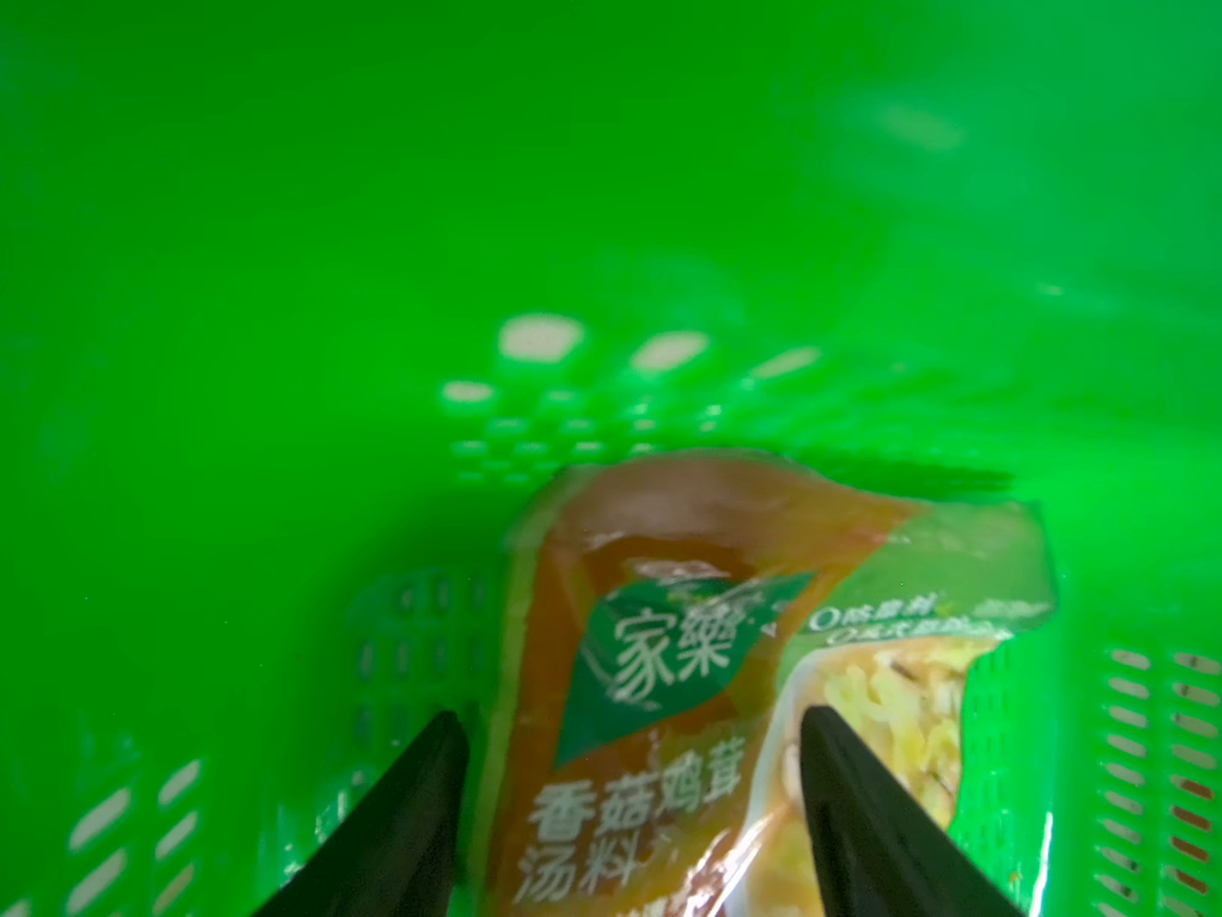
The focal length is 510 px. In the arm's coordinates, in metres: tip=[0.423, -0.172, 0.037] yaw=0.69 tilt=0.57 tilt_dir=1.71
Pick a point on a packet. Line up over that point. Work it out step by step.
Packet: pixel (728, 590)
Spot straight below the gripper: (635, 737)
Gap right in the picture ≈ 0.010 m
Gap up in the picture ≈ 0.029 m
Picture right, in the arm's axes = (cos(yaw), sin(yaw)) = (cos(0.69), sin(0.69)) = (0.771, 0.637)
Picture up, in the arm's axes = (-sin(yaw), cos(yaw)) = (-0.637, 0.771)
Move = gap right × picture right + gap up × picture up = 0.010 × (0.771, 0.637) + 0.029 × (-0.637, 0.771) = (-0.011, 0.029) m
New position = tip + move = (0.423, -0.172) + (-0.011, 0.029) = (0.412, -0.143) m
Length of the move = √((-0.011)² + 0.029²) = 0.031 m
Lined up before moving (within 0.02 m)? 0.031 ≥ 0.02, so no
